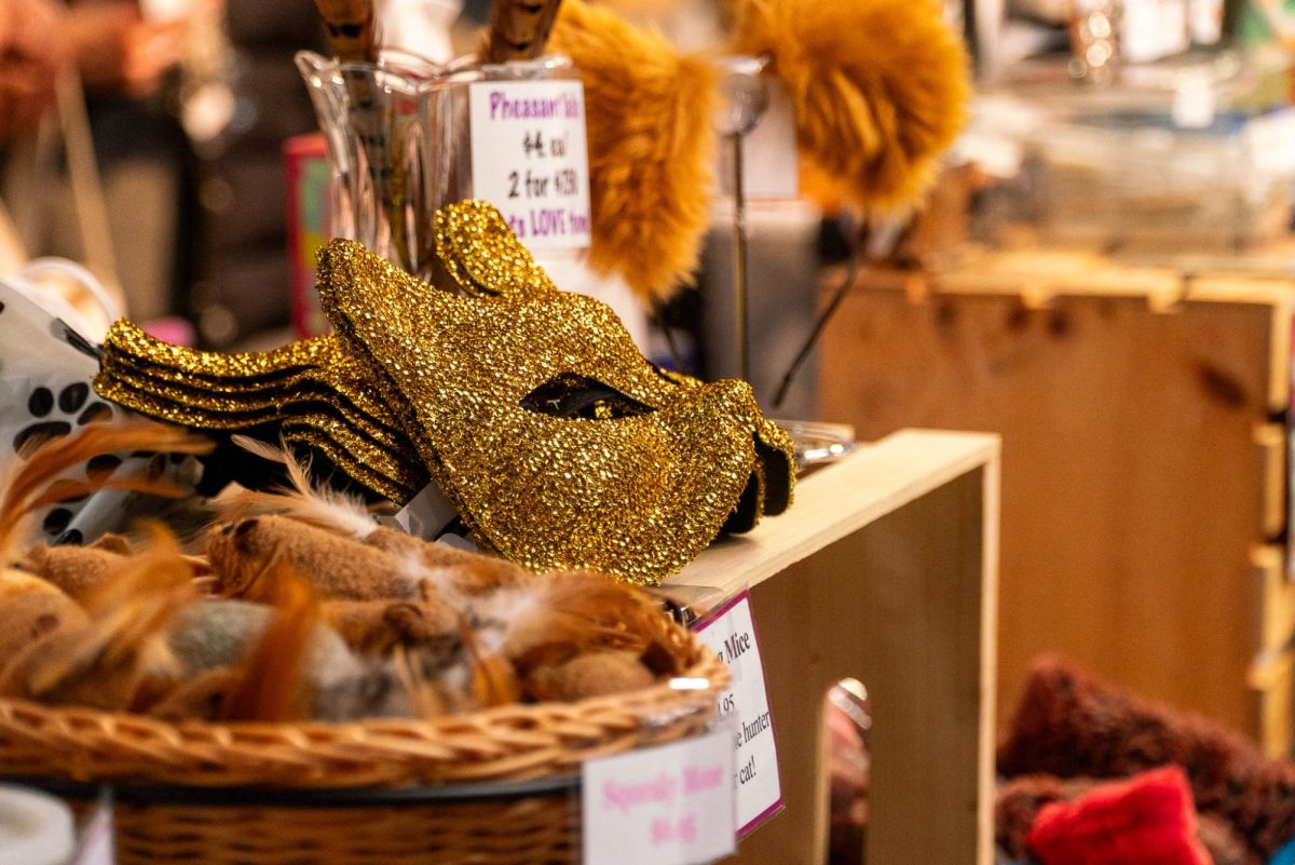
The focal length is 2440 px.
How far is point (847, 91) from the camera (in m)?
0.988
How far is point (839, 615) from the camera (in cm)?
102.9
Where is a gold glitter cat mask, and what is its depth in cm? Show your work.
Location: (500, 404)
Edges: (122, 332), (790, 487)
Size in pixels = √((790 − 122)² + (487 − 332)²) = 686 px
Physical size ≈ 21.6 cm
Depth = focal length × physical size ÷ size in pixels = 2440 × 21.6 ÷ 686 = 76.8 cm
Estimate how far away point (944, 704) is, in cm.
102.1
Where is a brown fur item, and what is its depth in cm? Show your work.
Location: (303, 558)
Edges: (207, 548), (417, 584)
Size in pixels = √((417 − 207)² + (584 − 548)²) = 213 px
Physical size ≈ 5.8 cm
Depth = focal length × physical size ÷ size in pixels = 2440 × 5.8 ÷ 213 = 66.4 cm
